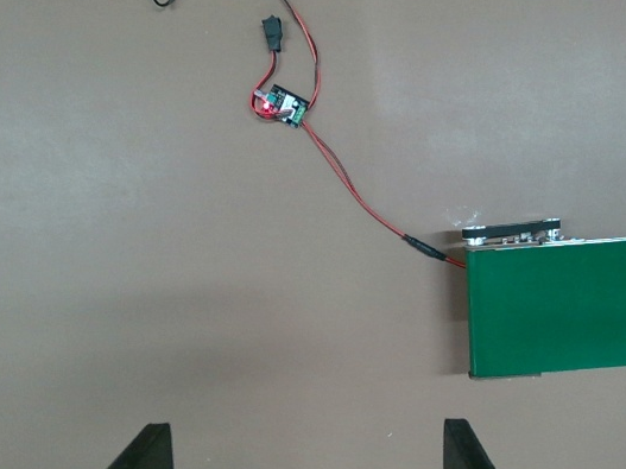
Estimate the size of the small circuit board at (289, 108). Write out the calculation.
Physical size ≈ 5.1 cm
Endpoints: (265, 96), (303, 115)
Size in the image = sqrt((303 - 265)^2 + (115 - 96)^2) = 42 px
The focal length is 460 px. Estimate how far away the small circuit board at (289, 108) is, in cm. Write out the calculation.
Depth = focal length * physical size / size in the image = 460 * 5.1 / 42 = 55.9 cm
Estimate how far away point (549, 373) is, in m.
0.604
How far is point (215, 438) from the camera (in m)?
0.622
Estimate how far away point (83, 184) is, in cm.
57.8
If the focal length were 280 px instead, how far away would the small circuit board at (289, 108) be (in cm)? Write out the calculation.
Depth = focal length * physical size / size in the image = 280 * 5.1 / 42 = 34.0 cm
